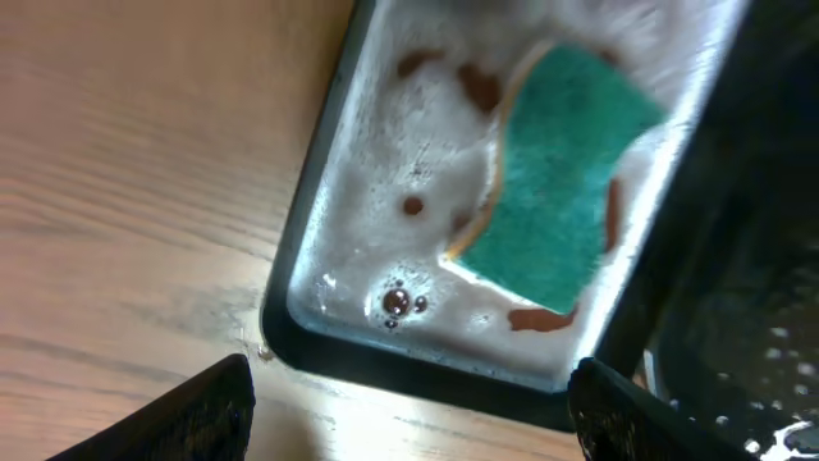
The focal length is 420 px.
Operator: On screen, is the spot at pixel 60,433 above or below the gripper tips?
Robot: below
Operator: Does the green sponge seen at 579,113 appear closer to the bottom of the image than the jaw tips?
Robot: no
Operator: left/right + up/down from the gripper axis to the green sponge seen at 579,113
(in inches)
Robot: right: 3.0 inches / up: 1.5 inches
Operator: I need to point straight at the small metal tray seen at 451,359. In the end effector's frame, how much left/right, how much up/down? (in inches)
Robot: right: 0.8 inches / down: 3.6 inches
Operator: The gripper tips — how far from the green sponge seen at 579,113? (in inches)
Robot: roughly 5.8 inches
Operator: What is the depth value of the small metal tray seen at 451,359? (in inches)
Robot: roughly 8.9 inches
